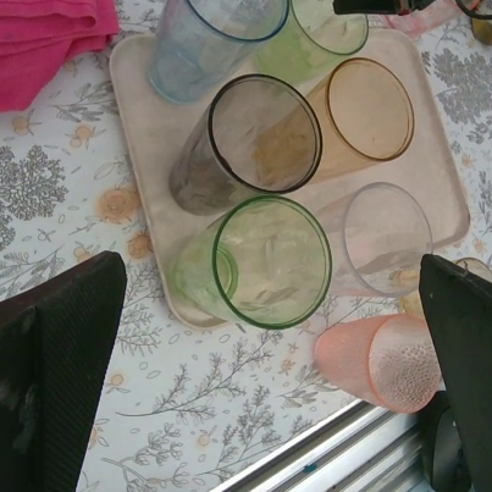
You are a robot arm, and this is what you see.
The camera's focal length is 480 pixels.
(1) how much further does the gripper need to advance to be level with the pale blue tumbler
Solution: 27.2 centimetres.
(2) Is the tray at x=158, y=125 left or right of the gripper, and by how much?
Solution: 10.2 centimetres to the left.
(3) Report the distance the tray lies ahead of the fingertips along the gripper's heading.
Solution: 24.6 centimetres.
(4) Based on this wrist cam shot, is the pale blue tumbler left of where the TCP is now?
Solution: Yes.
